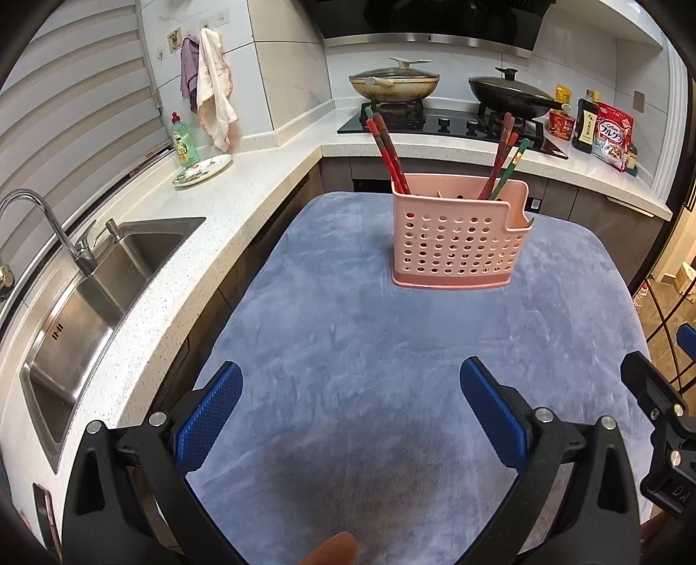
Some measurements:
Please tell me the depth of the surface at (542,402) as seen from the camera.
9.2 inches.
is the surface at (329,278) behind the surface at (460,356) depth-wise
Yes.
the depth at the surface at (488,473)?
7.7 inches.
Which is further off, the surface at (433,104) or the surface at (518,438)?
The surface at (433,104).
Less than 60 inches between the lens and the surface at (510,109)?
Yes.
